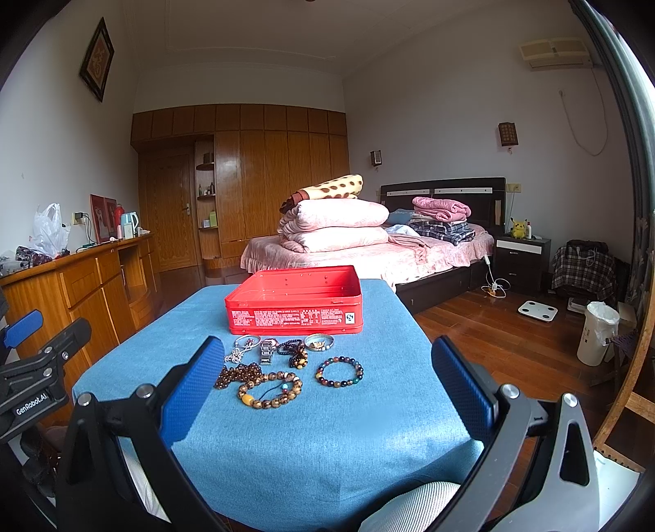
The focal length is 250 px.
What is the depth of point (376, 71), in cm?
307.8
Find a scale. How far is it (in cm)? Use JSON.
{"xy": [537, 311], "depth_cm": 131.0}
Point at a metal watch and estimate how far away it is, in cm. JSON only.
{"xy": [267, 351], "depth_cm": 36.2}
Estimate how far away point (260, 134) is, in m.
3.40
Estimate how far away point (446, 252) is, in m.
1.69
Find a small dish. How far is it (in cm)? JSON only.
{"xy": [319, 342], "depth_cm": 40.1}
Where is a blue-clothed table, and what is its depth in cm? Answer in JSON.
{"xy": [319, 442], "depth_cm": 20.4}
